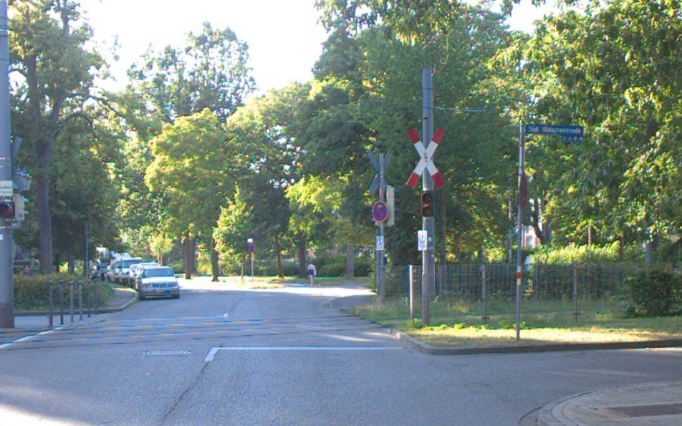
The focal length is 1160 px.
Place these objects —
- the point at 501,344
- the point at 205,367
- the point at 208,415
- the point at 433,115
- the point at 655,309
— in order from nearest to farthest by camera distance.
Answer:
the point at 208,415 → the point at 205,367 → the point at 501,344 → the point at 655,309 → the point at 433,115

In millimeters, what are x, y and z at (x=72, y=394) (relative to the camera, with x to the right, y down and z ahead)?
(-3233, 2081, 13886)

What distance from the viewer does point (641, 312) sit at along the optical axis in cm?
2677

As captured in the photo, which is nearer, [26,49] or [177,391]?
[177,391]

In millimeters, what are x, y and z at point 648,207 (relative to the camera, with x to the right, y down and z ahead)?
(6393, -113, 24019)

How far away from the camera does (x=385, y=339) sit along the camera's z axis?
2266 cm

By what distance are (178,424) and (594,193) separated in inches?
464

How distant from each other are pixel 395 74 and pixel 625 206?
56.6ft

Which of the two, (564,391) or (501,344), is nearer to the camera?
(564,391)

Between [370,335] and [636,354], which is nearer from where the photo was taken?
[636,354]

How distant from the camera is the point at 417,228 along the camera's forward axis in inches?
1616

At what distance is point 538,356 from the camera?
18.1 metres

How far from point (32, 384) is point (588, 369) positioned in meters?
7.50

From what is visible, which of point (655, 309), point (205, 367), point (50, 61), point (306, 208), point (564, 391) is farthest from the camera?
point (306, 208)

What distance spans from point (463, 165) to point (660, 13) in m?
22.0

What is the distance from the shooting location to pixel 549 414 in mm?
11327

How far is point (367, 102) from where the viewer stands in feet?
148

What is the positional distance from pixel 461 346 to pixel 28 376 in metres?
6.97

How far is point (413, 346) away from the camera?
810 inches

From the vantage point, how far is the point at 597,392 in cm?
1278

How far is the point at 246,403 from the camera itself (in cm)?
1293

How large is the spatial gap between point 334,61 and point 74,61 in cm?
991

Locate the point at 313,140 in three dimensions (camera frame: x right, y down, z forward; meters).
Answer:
(-1.04, -2.61, 43.91)
